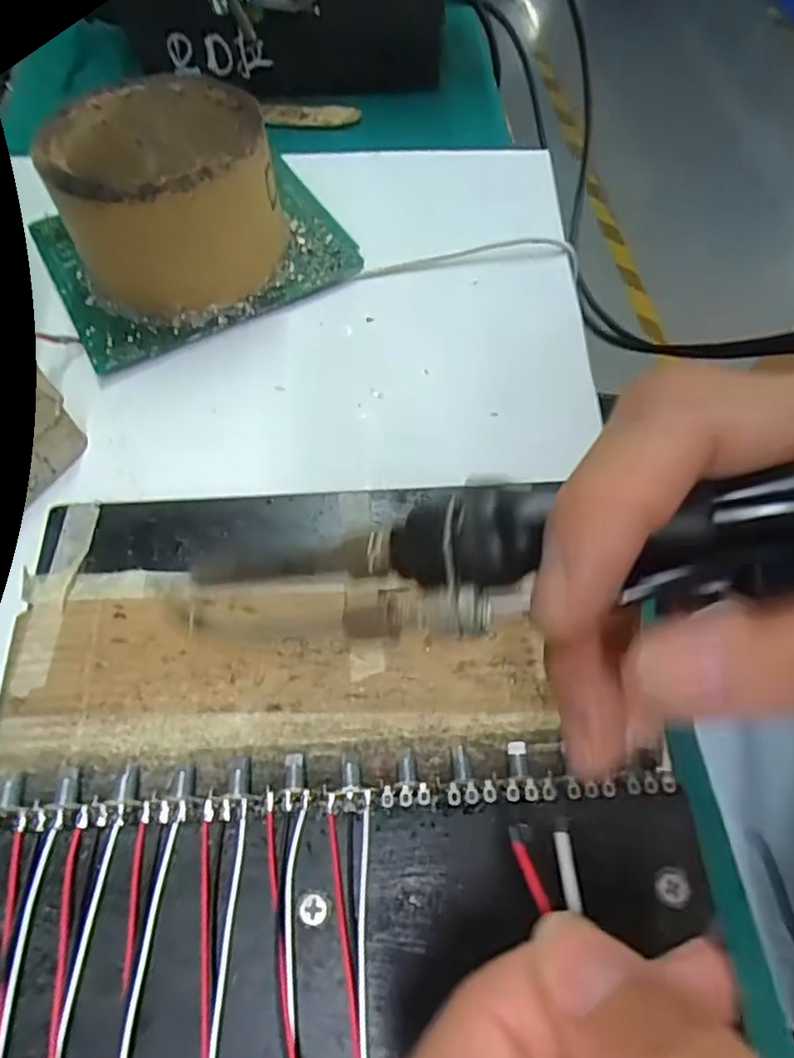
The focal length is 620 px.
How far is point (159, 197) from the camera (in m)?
0.254
